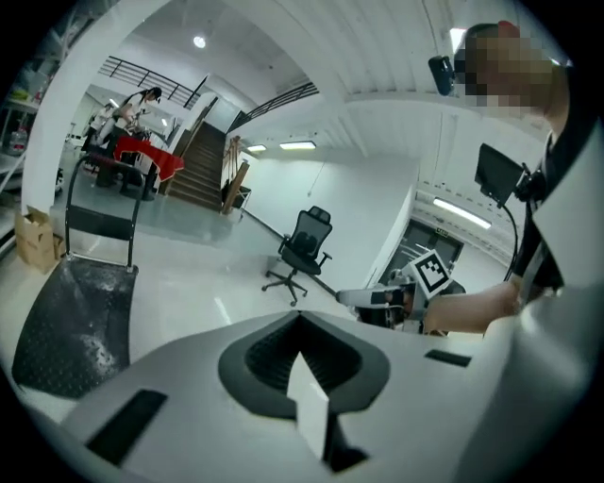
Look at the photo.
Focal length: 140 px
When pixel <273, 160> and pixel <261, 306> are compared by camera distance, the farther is pixel <273, 160>.
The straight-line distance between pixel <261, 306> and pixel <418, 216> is 454 cm.
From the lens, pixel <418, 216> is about 340 cm away.
